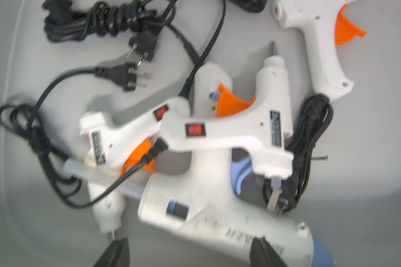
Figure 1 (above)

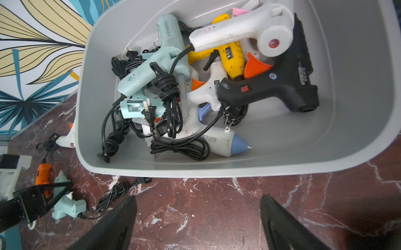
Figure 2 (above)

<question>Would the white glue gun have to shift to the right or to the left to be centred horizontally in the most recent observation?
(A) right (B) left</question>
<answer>B</answer>
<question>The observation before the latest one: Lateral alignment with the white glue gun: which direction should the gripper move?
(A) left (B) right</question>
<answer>B</answer>
